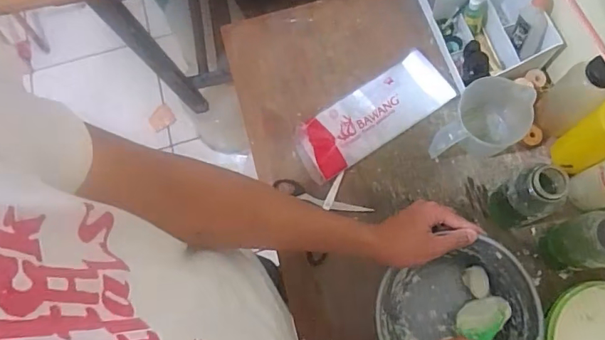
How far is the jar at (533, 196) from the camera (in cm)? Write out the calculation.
Edges: (494, 221), (566, 173)
Physical span ≈ 11.5 cm
Apparent span = √((566 - 494)² + (221 - 173)²) = 87 px
Focal length ≈ 480 px
Distance from the camera = focal length × physical span / apparent span = 480 × 11.5 / 87 = 63.4 cm
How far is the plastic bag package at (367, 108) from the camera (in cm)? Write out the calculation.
Edges: (304, 164), (442, 74)
Physical span ≈ 25.9 cm
Apparent span = √((442 - 304)² + (164 - 74)²) = 165 px
Distance from the camera = focal length × physical span / apparent span = 480 × 25.9 / 165 = 75.3 cm
